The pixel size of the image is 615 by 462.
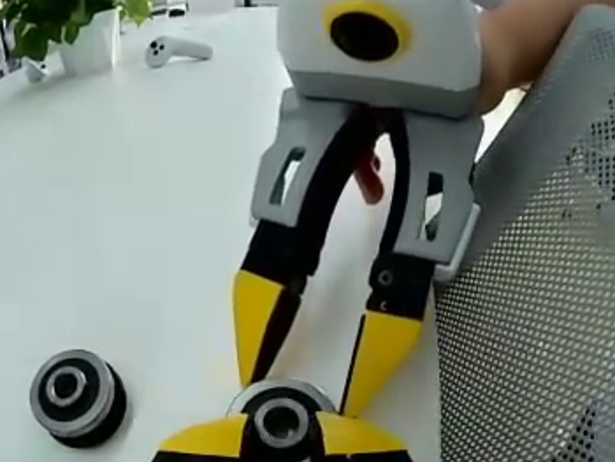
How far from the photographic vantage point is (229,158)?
30.7cm

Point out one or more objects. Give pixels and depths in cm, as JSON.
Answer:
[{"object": "wheel", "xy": [280, 424], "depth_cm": 12.4}]

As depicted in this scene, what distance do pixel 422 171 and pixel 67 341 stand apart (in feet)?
0.61

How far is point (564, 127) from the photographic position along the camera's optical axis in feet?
0.55

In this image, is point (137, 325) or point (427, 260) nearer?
point (427, 260)

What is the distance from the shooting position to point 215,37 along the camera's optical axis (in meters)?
0.83

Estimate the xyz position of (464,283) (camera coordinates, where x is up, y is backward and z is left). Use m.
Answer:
(-0.031, -0.210, -0.095)

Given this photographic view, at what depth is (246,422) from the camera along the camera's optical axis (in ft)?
0.35

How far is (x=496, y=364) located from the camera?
0.515 ft

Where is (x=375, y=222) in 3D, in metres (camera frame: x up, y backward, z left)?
(0.006, -0.245, -0.045)

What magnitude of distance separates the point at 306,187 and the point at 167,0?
444.4cm

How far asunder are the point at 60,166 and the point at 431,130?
1.116ft

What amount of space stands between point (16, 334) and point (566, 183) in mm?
312

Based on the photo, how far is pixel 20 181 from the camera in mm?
289

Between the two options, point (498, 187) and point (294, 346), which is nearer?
point (294, 346)

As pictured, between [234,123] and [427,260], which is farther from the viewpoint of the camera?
[234,123]

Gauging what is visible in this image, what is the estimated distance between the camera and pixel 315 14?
0.10 metres

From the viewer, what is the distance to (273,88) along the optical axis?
1.526ft
